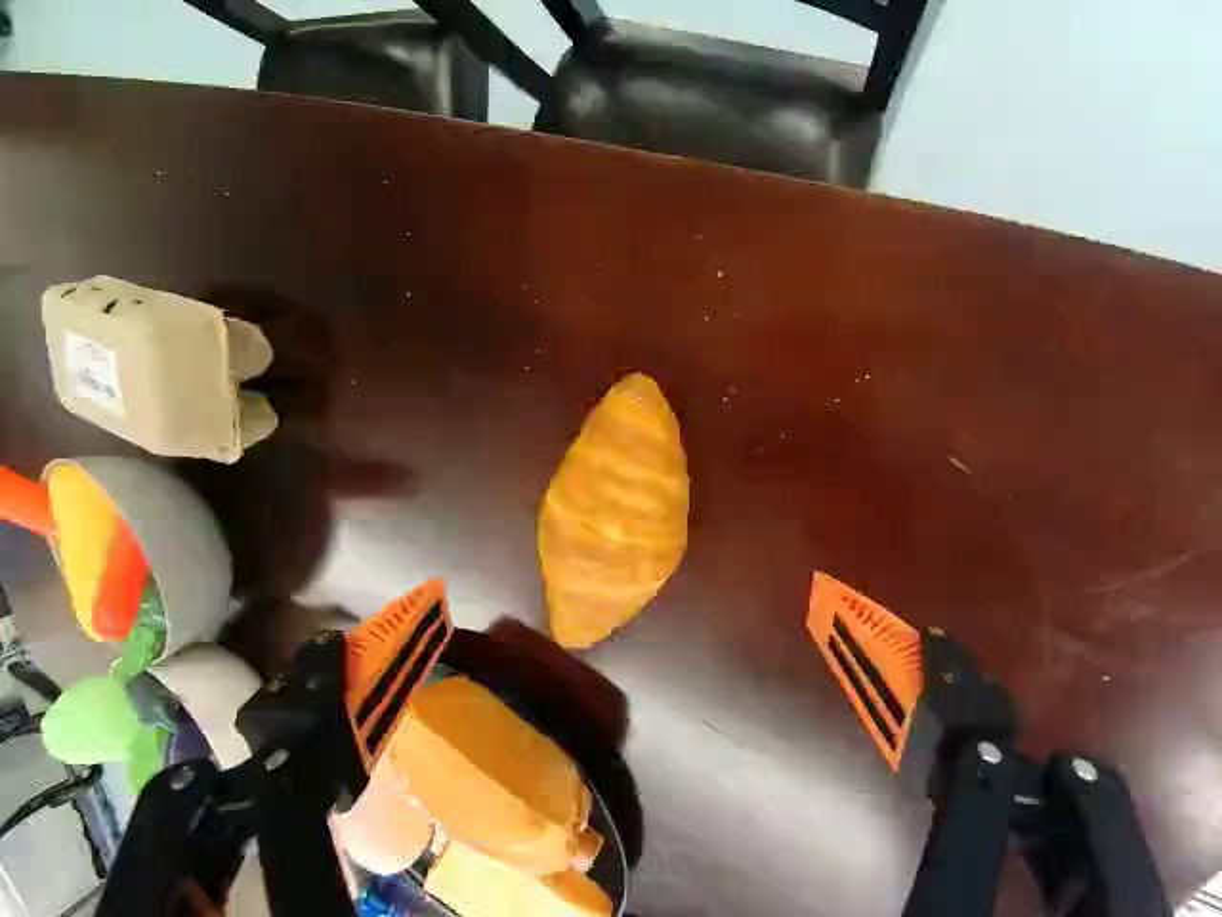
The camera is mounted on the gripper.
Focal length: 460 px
Question: width of the golden croissant at (613, 516)? Tell me briefly.
Answer: roughly 2.6 inches

Question: Along whichever side is longest, how long is the golden croissant at (613, 516)? Tell me briefly.
Answer: Around 4.6 inches, longest side.

